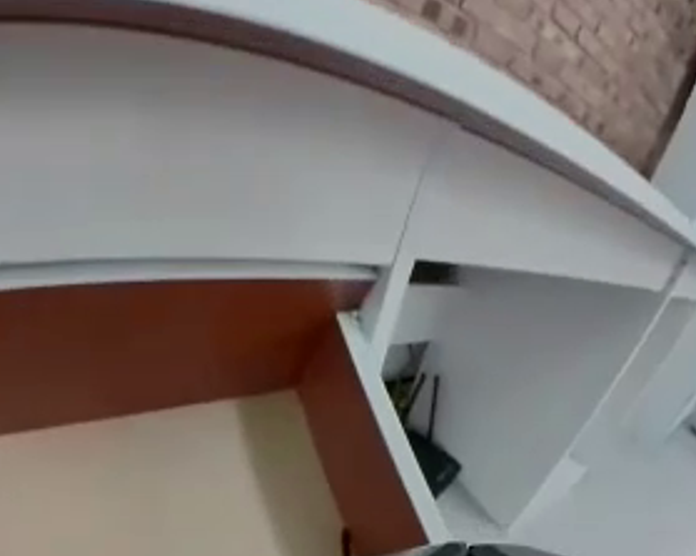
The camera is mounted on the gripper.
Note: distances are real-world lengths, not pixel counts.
measured distance the spot at pixel (x=130, y=278) to the spot at pixel (x=614, y=452): 142.1 centimetres.
true distance the spot at pixel (x=652, y=46) to the spot at pixel (x=288, y=352): 147.0 centimetres.
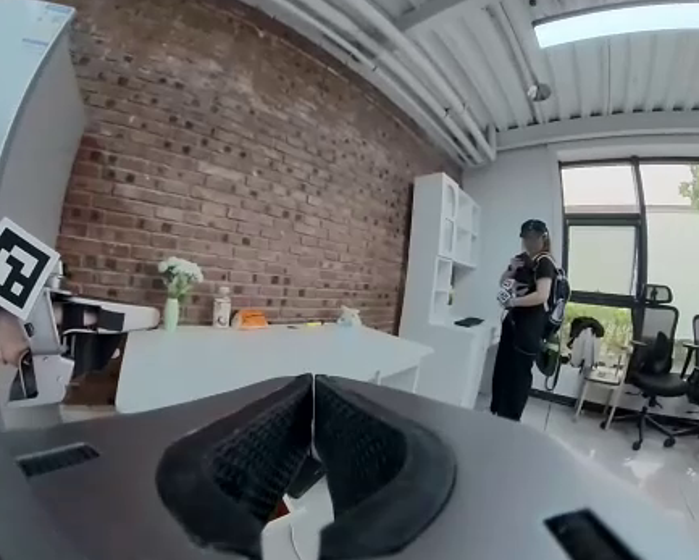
measured distance the spot at pixel (x=522, y=402) to the spot at pixel (x=486, y=342): 52.6 centimetres.
true distance the spot at pixel (x=202, y=310) to the spot at pixel (x=439, y=197): 174.7 centimetres.
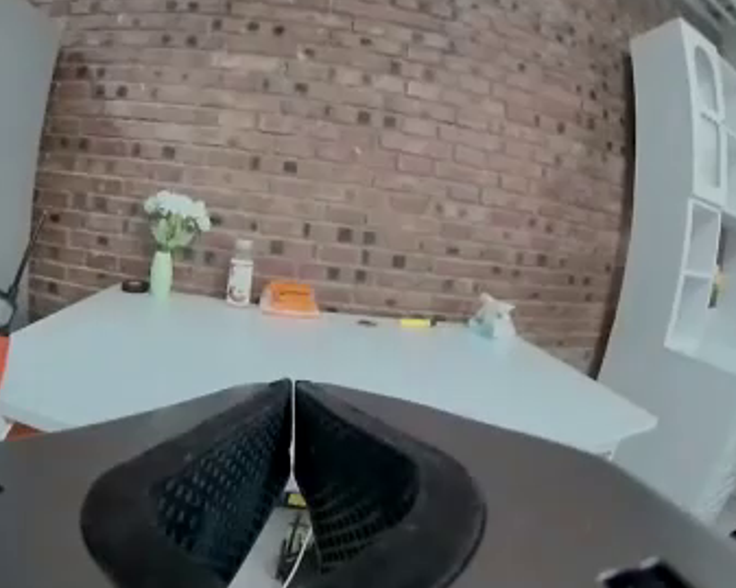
measured distance the spot at pixel (x=309, y=339) to the spot at pixel (x=424, y=304): 45.3 centimetres.
true distance the spot at pixel (x=105, y=431) to the spot at pixel (x=339, y=263): 91.6 centimetres.
